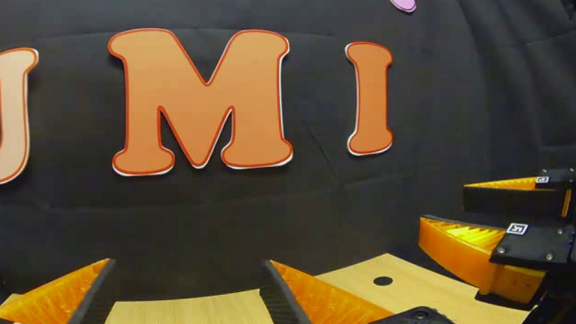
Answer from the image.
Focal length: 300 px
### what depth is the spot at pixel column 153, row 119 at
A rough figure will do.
Maybe 20 in.

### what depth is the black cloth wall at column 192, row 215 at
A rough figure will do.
Maybe 23 in.

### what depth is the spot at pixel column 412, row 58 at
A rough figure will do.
Maybe 31 in.

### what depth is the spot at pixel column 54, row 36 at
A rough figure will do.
Maybe 15 in.

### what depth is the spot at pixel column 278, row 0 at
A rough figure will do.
Maybe 23 in.

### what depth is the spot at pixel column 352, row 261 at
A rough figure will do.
Maybe 32 in.

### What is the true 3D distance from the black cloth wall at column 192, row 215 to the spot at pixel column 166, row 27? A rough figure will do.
18 in or so.

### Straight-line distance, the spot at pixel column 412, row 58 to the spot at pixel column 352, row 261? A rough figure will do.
It's about 27 in.

